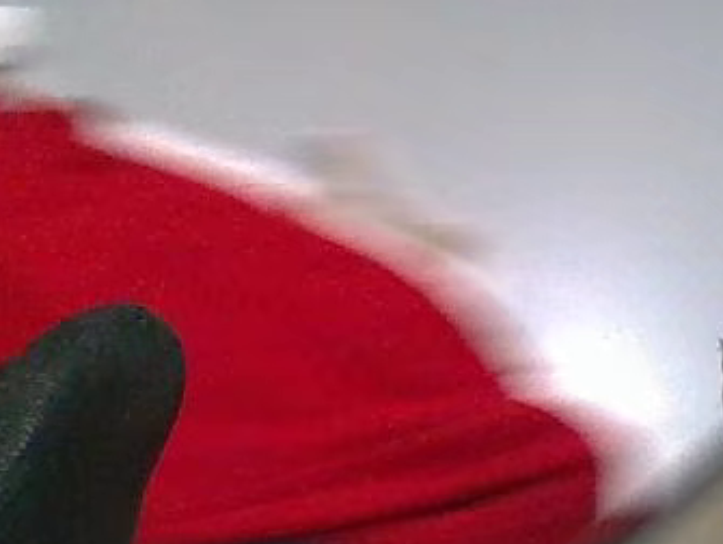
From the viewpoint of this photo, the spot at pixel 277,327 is 27cm away.
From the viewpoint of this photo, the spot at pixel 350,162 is 43cm away.
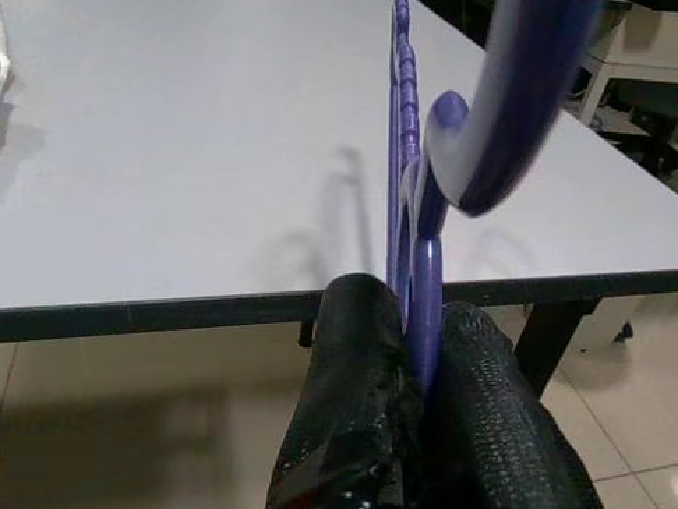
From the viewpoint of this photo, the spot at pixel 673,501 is 98cm away.
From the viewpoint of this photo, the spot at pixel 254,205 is 27cm away.
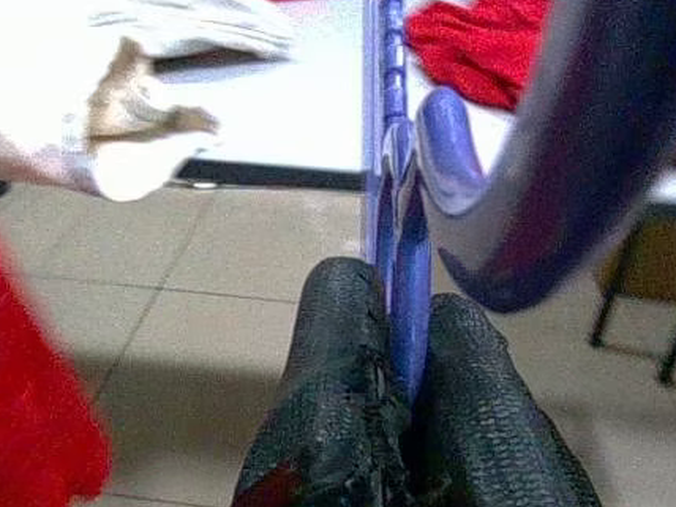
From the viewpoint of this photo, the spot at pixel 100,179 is 37cm away.
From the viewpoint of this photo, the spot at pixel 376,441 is 6cm away.
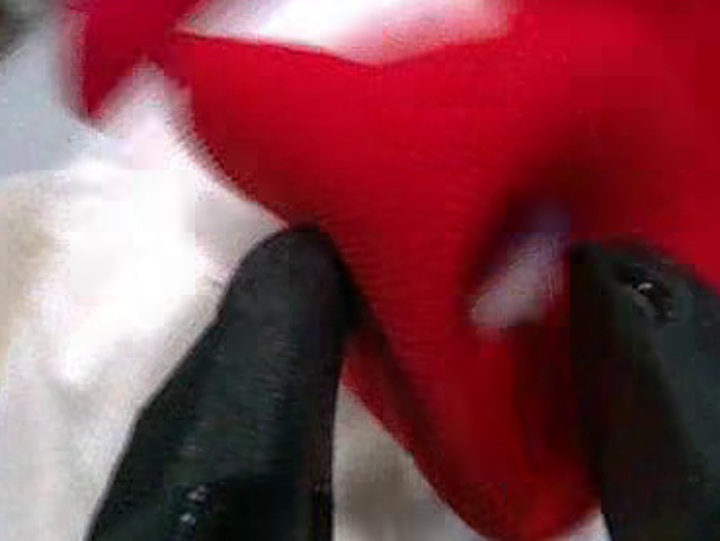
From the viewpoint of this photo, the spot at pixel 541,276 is 9cm away.
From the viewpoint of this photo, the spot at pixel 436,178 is 8cm away.
